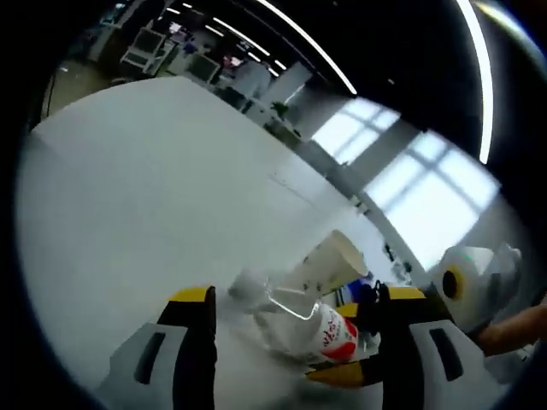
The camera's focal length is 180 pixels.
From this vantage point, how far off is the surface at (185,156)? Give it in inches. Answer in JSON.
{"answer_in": 9.2}
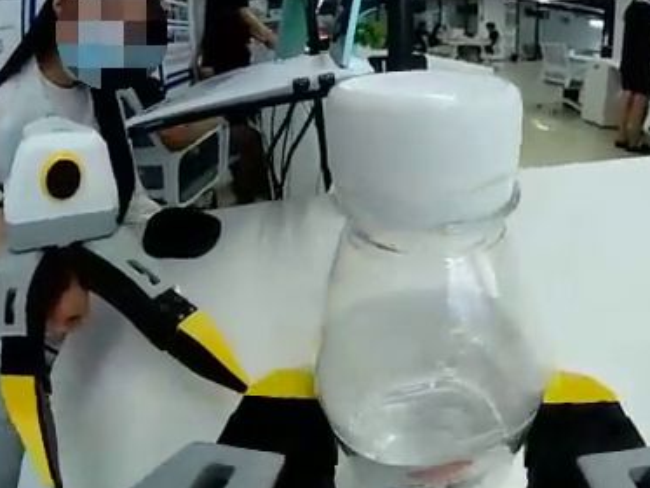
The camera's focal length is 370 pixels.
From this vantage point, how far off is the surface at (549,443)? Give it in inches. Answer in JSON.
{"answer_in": 2.6}
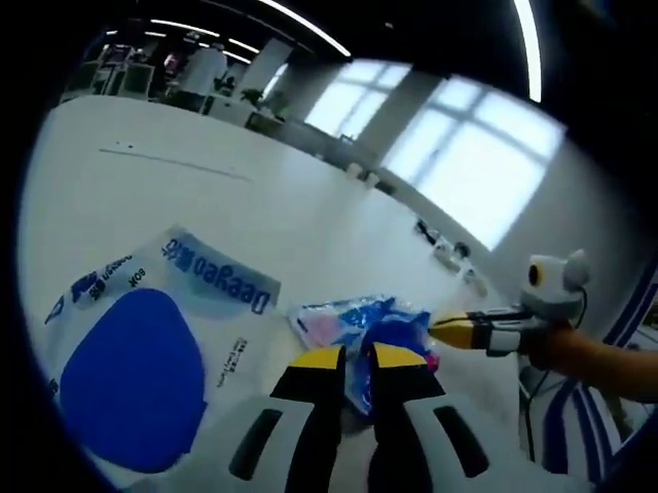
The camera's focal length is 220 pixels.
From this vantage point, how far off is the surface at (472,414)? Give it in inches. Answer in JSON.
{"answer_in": 1.7}
